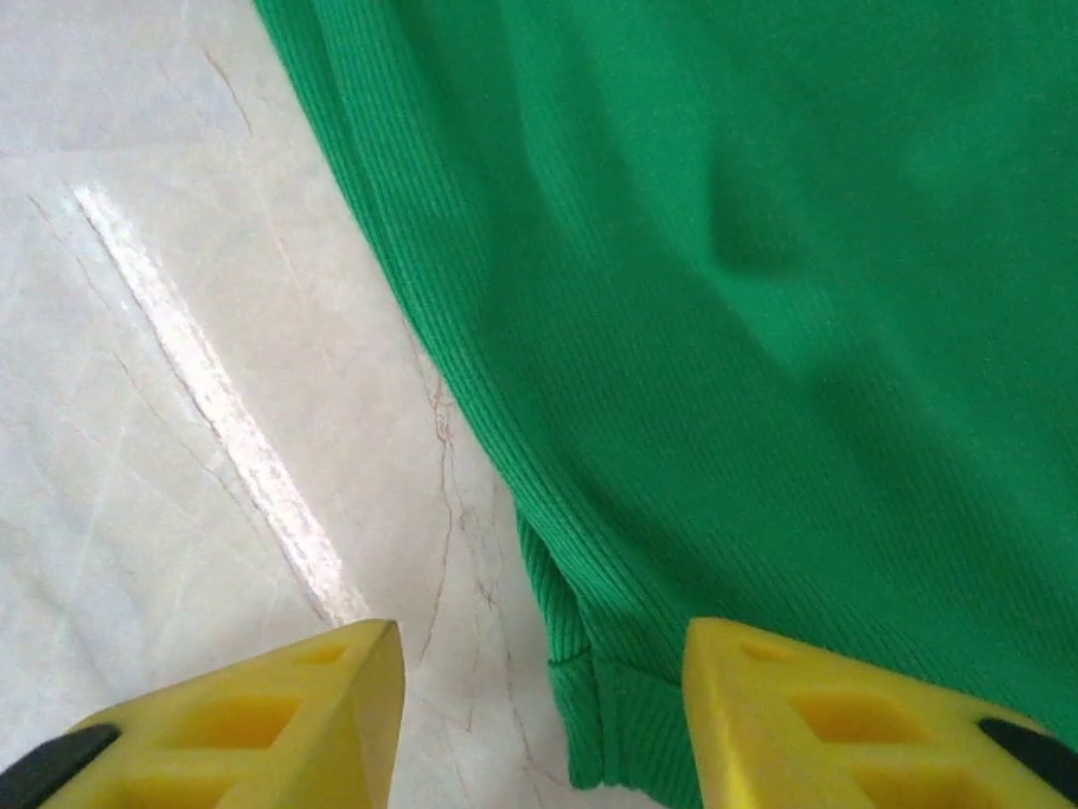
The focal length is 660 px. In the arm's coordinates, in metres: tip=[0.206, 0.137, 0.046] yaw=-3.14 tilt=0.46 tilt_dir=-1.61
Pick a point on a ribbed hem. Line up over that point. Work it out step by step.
Ribbed hem: pixel (627, 728)
Where the gripper would land: (537, 596)
Offset right in the picture ≈ 0.016 m
Offset up in the picture ≈ -0.024 m
Picture right, in the arm's axes = (cos(yaw), sin(yaw)) = (cos(-3.14), sin(-3.14)) = (-1.000, -0.002)
Picture up, in the arm's axes = (-sin(yaw), cos(yaw)) = (0.002, -1.000)
Move = offset right · picture right + offset up · picture up = 0.016 · (-1.000, -0.002) + (-0.024) · (0.002, -1.000) = (-0.016, 0.024) m
Goal = tip + move = (0.206, 0.137) + (-0.016, 0.024) = (0.190, 0.161) m
Length of the move = √((-0.016)² + 0.024²) = 0.029 m
Lined up already (within 0.02 m)? 0.029 ≥ 0.02, so no
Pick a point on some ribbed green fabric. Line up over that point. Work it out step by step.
Ribbed green fabric: pixel (731, 262)
Where the gripper would land: (537, 596)
Offset right in the picture ≈ 0.037 m
Offset up in the picture ≈ 0.062 m
Picture right, in the arm's axes = (cos(yaw), sin(yaw)) = (cos(-3.14), sin(-3.14)) = (-1.000, -0.002)
Picture up, in the arm's axes = (-sin(yaw), cos(yaw)) = (0.002, -1.000)
Move = offset right · picture right + offset up · picture up = 0.037 · (-1.000, -0.002) + 0.062 · (0.002, -1.000) = (-0.037, -0.062) m
Goal = tip + move = (0.206, 0.137) + (-0.037, -0.062) = (0.169, 0.075) m
Length of the move = √((-0.037)² + (-0.062)²) = 0.072 m
Lined up already (within 0.02 m)? 0.072 ≥ 0.02, so no
